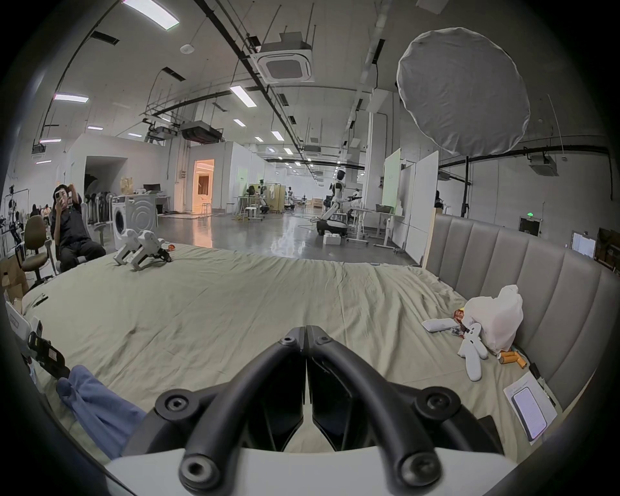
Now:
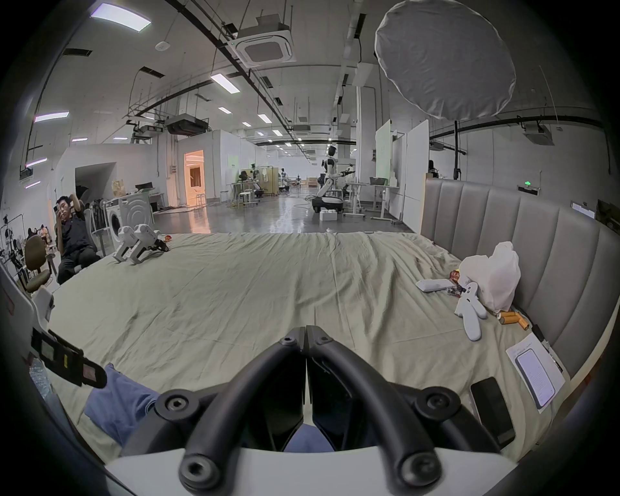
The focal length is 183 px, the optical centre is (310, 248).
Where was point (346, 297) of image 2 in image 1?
[354, 335]
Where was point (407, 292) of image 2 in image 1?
[413, 331]
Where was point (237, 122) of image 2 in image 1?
[250, 136]
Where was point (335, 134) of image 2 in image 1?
[345, 158]
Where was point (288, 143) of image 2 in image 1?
[297, 163]
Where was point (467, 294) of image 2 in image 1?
[471, 335]
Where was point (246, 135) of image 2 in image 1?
[257, 150]
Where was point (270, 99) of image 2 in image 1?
[285, 117]
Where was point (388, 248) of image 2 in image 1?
[395, 283]
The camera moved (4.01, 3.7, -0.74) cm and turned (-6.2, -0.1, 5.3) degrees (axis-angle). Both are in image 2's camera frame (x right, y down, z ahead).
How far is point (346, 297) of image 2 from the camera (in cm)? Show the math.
Same point in image 1: (354, 335)
Lens distortion: too large to triangulate
Estimated depth ≈ 47.4 cm
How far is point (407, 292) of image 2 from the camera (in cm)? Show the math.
Same point in image 1: (413, 331)
Lens distortion: too large to triangulate
Estimated depth ≈ 48.0 cm
